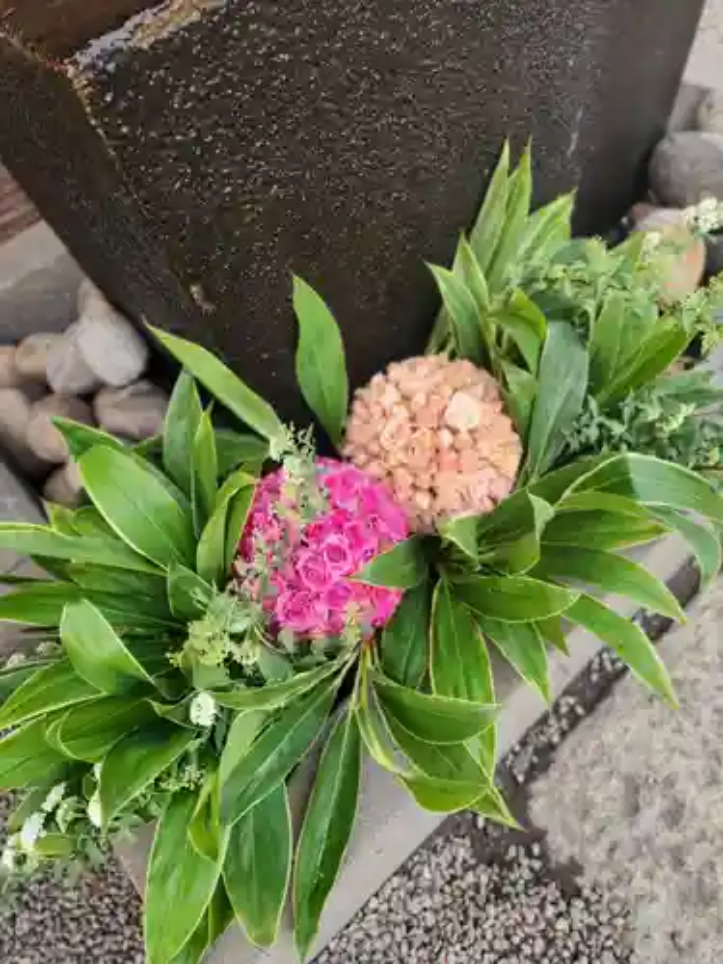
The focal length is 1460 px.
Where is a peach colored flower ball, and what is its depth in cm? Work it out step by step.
Position in the image: (434, 438)
Endpoints: (369, 384), (506, 496)
Size in pixels = √((506 - 369)² + (496 - 384)²) = 177 px
Physical size ≈ 15.5 cm
Distance = focal length × physical size / size in pixels = 1460 × 15.5 / 177 = 127.9 cm
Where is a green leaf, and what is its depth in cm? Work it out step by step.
Position in the image: (326, 828)
Endpoints: (299, 957), (351, 712)
Size in pixels = √((351 - 299)² + (957 - 712)²) = 250 px
Physical size ≈ 20.7 cm
Distance = focal length × physical size / size in pixels = 1460 × 20.7 / 250 = 120.9 cm
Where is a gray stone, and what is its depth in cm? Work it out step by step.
Position in the image: (108, 340)
Endpoints: (81, 286), (130, 382)
Size in pixels = √((130 - 81)² + (382 - 286)²) = 108 px
Physical size ≈ 10.8 cm
Distance = focal length × physical size / size in pixels = 1460 × 10.8 / 108 = 146.0 cm
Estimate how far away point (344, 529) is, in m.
1.188
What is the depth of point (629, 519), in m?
1.219
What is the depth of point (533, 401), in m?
1.307
